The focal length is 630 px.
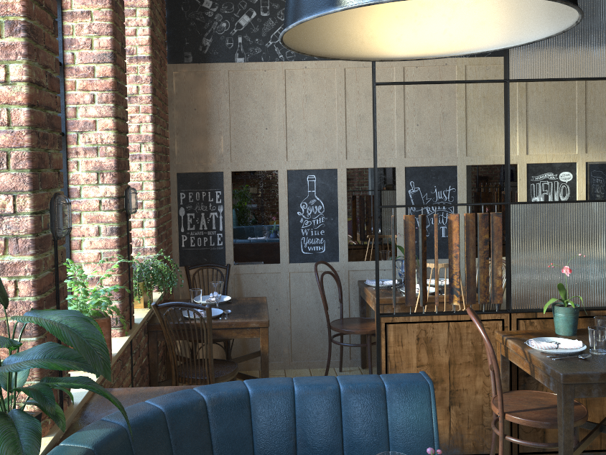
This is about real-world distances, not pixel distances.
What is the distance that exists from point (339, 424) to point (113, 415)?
817 mm

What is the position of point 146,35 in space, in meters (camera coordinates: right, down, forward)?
(-1.07, -1.31, 4.21)

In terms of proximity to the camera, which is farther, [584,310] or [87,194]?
[584,310]

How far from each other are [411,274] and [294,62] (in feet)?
7.65

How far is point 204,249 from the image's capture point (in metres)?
5.16

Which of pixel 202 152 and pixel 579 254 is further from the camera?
pixel 202 152

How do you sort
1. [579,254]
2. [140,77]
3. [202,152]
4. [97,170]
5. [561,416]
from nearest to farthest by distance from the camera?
[561,416] → [97,170] → [579,254] → [140,77] → [202,152]

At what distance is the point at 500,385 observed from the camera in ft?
10.0

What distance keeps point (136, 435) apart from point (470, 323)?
209cm

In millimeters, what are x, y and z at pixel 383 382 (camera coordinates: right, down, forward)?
(306, 585, 2456)

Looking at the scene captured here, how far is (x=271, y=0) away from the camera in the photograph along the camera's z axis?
5.05m

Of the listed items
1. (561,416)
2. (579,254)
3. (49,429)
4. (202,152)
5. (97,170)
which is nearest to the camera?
(49,429)

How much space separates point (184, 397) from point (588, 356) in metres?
1.90

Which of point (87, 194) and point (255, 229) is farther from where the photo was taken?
point (255, 229)

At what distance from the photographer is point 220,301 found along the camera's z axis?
14.6 ft

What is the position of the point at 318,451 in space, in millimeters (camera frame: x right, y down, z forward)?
(56, 812, 2351)

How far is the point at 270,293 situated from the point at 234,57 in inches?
76.7

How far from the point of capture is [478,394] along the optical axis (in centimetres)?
359

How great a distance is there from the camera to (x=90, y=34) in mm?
3014

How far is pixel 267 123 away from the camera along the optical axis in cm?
511

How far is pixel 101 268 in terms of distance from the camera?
10.2ft

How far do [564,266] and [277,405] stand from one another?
6.61 ft

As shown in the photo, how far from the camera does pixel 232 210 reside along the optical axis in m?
5.15
